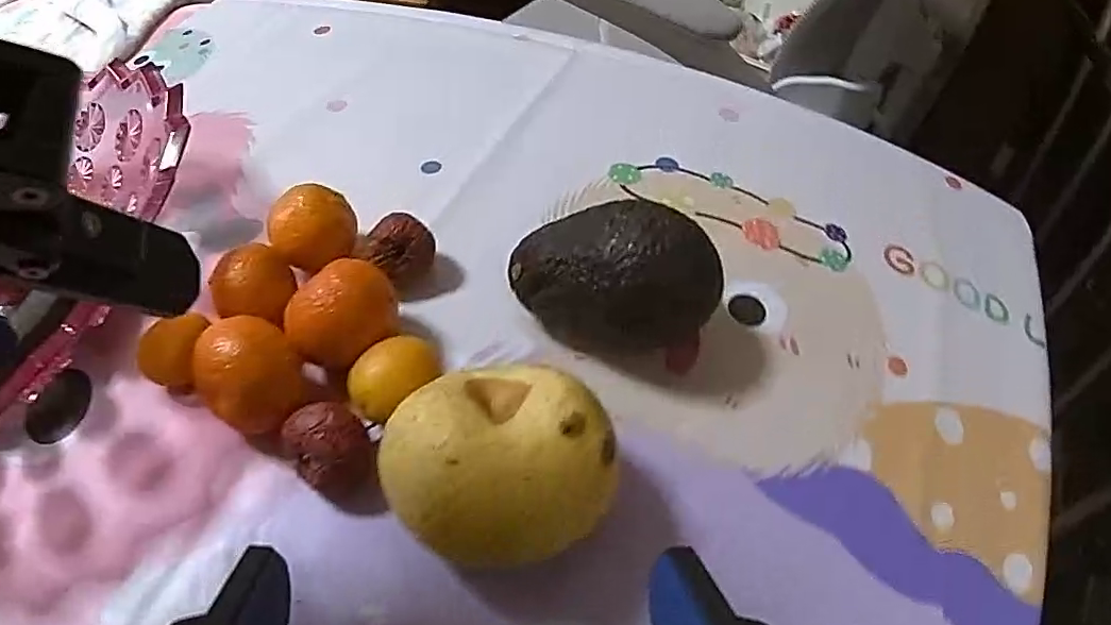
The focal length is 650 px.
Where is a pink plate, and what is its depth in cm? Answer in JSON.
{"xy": [133, 131], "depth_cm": 30.2}
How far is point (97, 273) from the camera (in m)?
0.110
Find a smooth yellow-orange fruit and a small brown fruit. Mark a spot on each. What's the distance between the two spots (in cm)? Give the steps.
Smooth yellow-orange fruit: pixel (309, 221), depth ≈ 26.7 cm
Small brown fruit: pixel (327, 442), depth ≈ 22.0 cm
Offset across the image ≈ 9.2 cm
Depth offset = 26.7 − 22.0 = 4.7 cm
Straight-line distance = √(offset across the image² + depth offset²) = √(9.2² + 4.7²) = 10.3 cm
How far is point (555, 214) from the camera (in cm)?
30.7
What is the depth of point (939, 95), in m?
0.625
